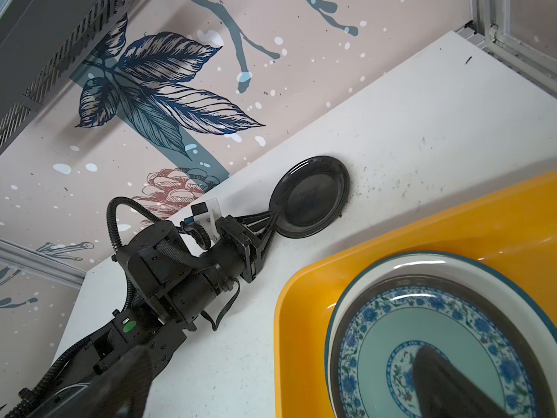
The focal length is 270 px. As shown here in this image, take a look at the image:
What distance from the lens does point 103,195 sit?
0.674 metres

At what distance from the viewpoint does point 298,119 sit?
0.575 m

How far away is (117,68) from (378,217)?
50.7 cm

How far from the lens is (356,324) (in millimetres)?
260

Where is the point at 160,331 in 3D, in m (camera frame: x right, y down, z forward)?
(-0.131, 0.128, 0.300)

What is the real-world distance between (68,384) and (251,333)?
0.209 m

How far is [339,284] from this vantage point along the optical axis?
0.314 metres

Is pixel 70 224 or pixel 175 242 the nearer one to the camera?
pixel 175 242

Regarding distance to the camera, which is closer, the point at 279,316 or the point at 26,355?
the point at 279,316

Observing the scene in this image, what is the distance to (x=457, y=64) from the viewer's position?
1.357 ft

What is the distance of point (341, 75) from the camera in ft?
1.700

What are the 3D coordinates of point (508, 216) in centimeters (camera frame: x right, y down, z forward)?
(20.9, 0.6, 23.7)

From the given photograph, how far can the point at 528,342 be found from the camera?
18.3 cm

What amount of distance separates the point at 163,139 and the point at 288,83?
292mm

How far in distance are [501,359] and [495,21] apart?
0.512 meters

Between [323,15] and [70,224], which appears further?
[70,224]

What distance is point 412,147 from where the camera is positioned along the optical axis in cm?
38.7
